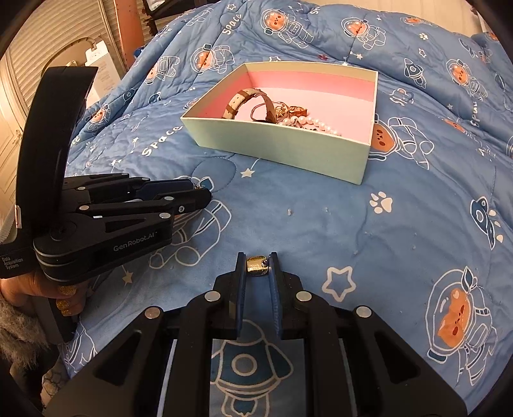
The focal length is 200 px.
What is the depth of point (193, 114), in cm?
21.3
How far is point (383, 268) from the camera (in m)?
0.10
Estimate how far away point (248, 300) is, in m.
0.11
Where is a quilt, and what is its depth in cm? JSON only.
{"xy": [321, 225], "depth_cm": 13.4}
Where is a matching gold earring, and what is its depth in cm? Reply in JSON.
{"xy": [257, 266], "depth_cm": 11.8}
